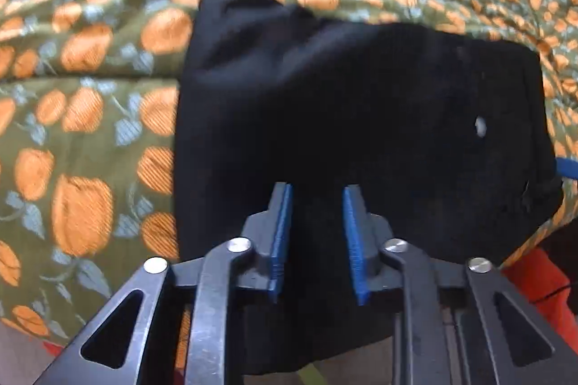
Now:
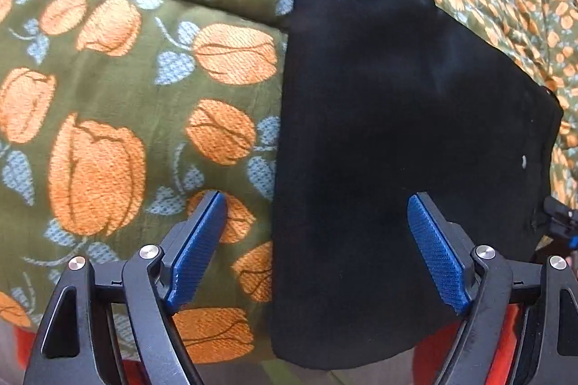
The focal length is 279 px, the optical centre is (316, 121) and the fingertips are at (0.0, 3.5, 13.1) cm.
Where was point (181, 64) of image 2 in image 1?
[132, 127]
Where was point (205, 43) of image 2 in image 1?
[148, 107]
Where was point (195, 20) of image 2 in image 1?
[140, 92]
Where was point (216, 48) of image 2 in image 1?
[155, 109]
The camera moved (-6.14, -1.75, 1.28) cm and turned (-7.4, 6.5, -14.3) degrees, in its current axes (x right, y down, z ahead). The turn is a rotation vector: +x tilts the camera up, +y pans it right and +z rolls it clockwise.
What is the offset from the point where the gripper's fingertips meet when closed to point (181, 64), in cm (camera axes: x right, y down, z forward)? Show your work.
Same point in image 1: (132, 127)
Lens distortion: too large to triangulate
Depth ≈ 11.3 cm
Right of the camera ≈ -6.1 cm
Down from the camera ≈ -2.6 cm
Offset = (right, down, depth) - fingertips = (-6.1, -2.6, 11.3) - (0.0, 3.5, 13.1) = (-6.1, -6.1, -1.8) cm
Would the fingertips close on that exact spot? no
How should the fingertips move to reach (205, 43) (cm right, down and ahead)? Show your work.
Same point in image 1: (148, 107)
Lens distortion: too large to triangulate
Depth ≈ 12.3 cm
Right of the camera ≈ -5.3 cm
Down from the camera ≈ -3.8 cm
Offset = (right, down, depth) - fingertips = (-5.3, -3.8, 12.3) - (0.0, 3.5, 13.1) = (-5.3, -7.3, -0.8) cm
Would the fingertips close on that exact spot? no
